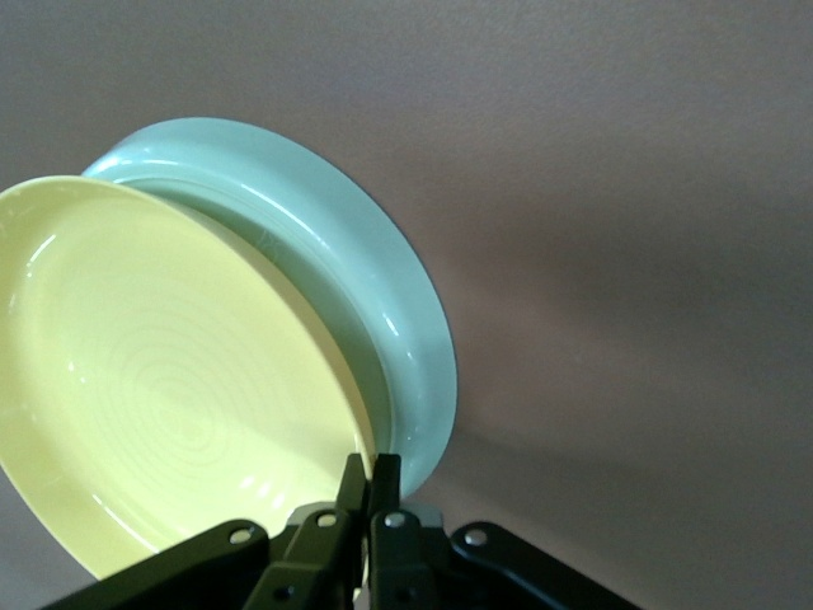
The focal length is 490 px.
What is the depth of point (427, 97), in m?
0.142
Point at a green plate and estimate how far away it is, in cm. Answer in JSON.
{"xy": [370, 280], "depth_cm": 15.1}
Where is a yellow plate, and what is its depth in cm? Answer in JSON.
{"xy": [154, 383], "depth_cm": 18.0}
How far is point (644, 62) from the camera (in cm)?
12.1
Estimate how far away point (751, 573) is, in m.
0.169
